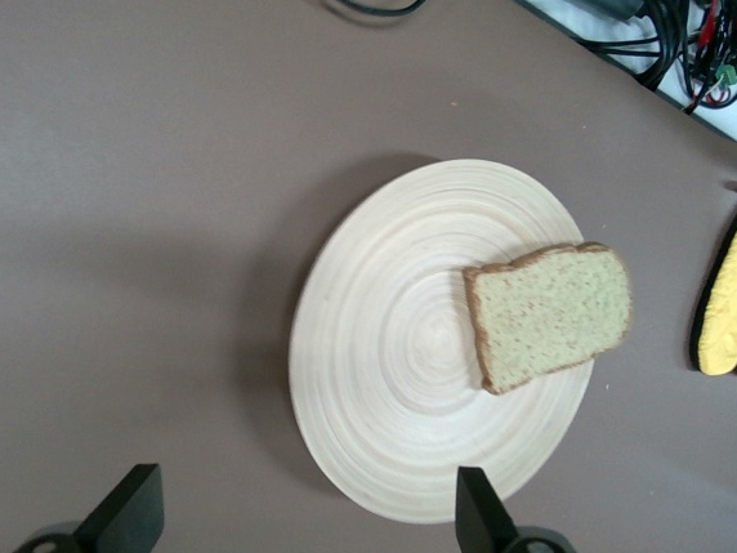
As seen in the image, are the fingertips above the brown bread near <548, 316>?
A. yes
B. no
B.
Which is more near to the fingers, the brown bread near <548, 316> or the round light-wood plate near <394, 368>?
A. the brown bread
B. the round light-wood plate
B.
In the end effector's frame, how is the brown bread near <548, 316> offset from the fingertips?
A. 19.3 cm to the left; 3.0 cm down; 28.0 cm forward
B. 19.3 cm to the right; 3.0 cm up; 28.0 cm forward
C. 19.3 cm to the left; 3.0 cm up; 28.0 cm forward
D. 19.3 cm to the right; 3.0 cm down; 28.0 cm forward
B.
